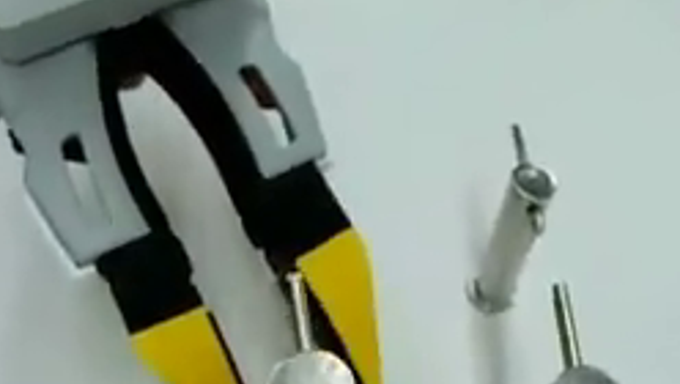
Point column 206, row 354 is 4.9 centimetres above the work surface.
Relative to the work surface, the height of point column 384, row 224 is 0.0 centimetres.
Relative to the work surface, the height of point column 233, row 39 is 8.3 centimetres.
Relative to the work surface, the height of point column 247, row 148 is 6.7 centimetres.
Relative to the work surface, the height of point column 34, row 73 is 9.3 centimetres.
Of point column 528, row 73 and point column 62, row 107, point column 528, row 73 is lower.
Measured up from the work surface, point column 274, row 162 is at 6.4 centimetres.
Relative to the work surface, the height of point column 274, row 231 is 5.6 centimetres.
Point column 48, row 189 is 7.6 centimetres above the work surface.
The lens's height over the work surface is 18.1 centimetres.
